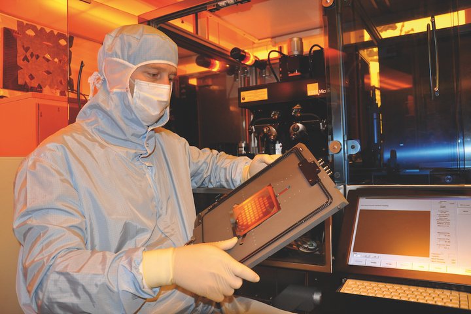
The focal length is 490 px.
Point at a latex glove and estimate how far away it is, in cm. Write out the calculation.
Pixel: (198, 269)
Edges: (142, 263), (257, 275)
Span in the image = sqrt((257 - 142)**2 + (275 - 263)**2) = 116 px
Real span ~ 22.9 cm
Distance from the camera = focal length * real span / span in the image = 490 * 22.9 / 116 = 96.7 cm
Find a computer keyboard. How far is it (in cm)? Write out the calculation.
Pixel: (407, 292)
Edges: (342, 286), (470, 300)
Span in the image = sqrt((470 - 342)**2 + (300 - 286)**2) = 129 px
Real span ~ 27.4 cm
Distance from the camera = focal length * real span / span in the image = 490 * 27.4 / 129 = 104.1 cm
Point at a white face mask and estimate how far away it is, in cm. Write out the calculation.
Pixel: (150, 101)
Edges: (149, 125), (152, 83)
Span in the image = sqrt((152 - 149)**2 + (125 - 83)**2) = 42 px
Real span ~ 10.6 cm
Distance from the camera = focal length * real span / span in the image = 490 * 10.6 / 42 = 123.7 cm
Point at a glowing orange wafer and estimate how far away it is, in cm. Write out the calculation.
Pixel: (255, 210)
Edges: (235, 227), (274, 193)
Span in the image = sqrt((274 - 235)**2 + (227 - 193)**2) = 52 px
Real span ~ 11.7 cm
Distance from the camera = focal length * real span / span in the image = 490 * 11.7 / 52 = 110.2 cm
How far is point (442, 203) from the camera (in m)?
1.128
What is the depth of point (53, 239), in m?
0.941
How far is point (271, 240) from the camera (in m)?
1.009
